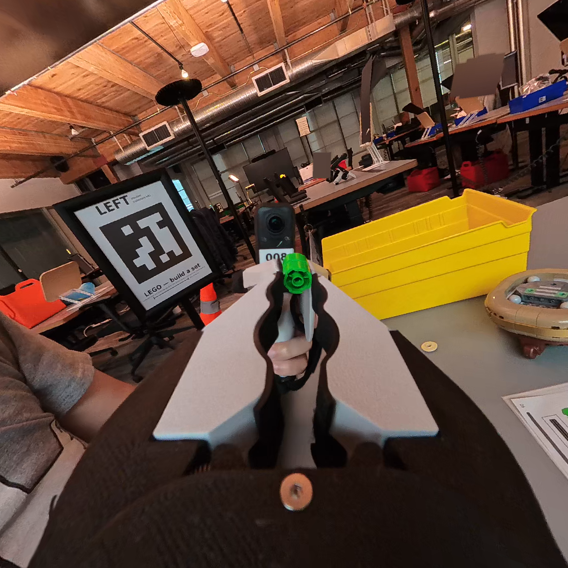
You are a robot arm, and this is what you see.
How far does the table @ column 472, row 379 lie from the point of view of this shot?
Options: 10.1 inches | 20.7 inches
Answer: 10.1 inches
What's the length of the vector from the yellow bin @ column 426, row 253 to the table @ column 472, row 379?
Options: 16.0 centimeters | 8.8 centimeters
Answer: 16.0 centimeters
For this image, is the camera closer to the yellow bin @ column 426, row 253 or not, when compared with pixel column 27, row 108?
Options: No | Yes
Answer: Yes
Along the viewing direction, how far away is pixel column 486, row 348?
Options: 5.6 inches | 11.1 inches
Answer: 11.1 inches
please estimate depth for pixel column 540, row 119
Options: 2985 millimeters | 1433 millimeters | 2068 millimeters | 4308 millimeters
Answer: 2068 millimeters
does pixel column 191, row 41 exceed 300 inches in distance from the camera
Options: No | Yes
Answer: No
